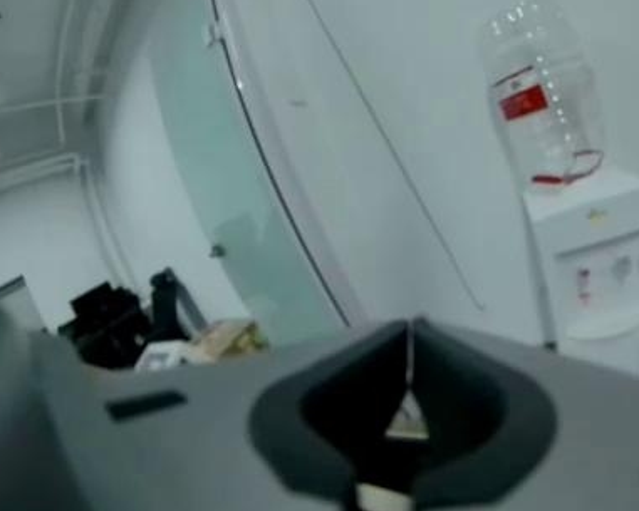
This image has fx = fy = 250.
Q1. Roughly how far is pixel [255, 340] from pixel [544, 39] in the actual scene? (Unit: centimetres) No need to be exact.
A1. 203 centimetres.

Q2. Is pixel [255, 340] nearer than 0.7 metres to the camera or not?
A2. No.

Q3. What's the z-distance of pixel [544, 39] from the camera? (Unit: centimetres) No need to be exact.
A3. 24 centimetres.

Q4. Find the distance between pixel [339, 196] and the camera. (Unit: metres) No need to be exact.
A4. 0.93 metres.

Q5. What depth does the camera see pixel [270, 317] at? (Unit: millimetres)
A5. 1340 millimetres.

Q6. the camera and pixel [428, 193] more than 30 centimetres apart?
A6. Yes.

